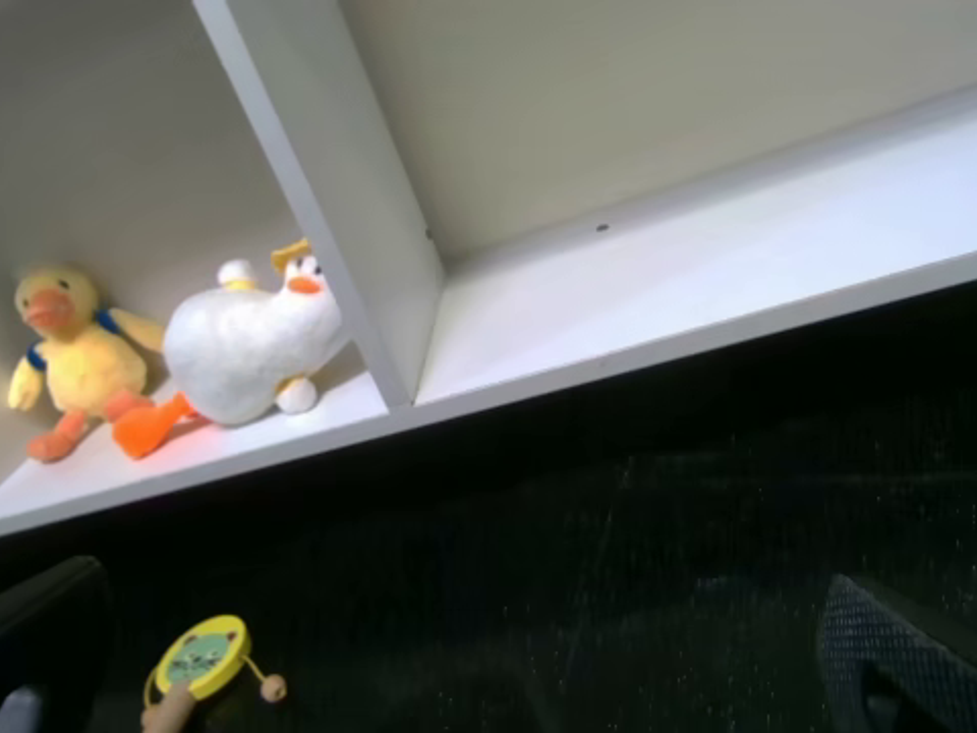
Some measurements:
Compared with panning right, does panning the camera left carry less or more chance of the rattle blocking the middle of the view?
more
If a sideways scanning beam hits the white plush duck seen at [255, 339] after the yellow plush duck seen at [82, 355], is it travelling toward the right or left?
right
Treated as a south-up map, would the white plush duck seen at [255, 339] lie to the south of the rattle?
yes
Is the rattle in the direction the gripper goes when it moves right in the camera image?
no
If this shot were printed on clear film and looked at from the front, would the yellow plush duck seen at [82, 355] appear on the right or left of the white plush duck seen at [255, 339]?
left
